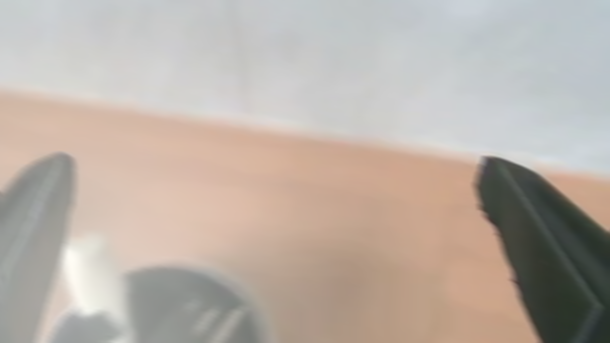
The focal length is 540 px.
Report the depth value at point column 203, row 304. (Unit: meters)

Approximately 0.388 metres.

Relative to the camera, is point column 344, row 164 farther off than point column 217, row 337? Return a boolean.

True

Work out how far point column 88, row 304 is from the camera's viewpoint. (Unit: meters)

0.314 metres from the camera.

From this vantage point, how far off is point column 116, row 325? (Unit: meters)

Maybe 0.330 metres.

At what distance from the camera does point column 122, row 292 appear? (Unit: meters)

The camera is 0.332 metres from point column 122, row 292.

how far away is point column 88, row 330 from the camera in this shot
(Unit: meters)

Approximately 0.324 metres.

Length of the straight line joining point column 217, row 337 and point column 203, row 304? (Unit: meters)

approx 0.026 metres

